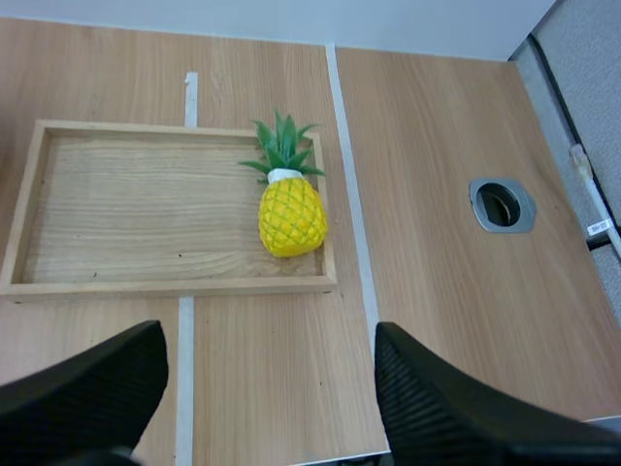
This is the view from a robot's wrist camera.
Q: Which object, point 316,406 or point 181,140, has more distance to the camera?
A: point 181,140
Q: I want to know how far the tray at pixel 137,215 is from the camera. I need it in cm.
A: roughly 33.3 centimetres
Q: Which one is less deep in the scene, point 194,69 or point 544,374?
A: point 544,374
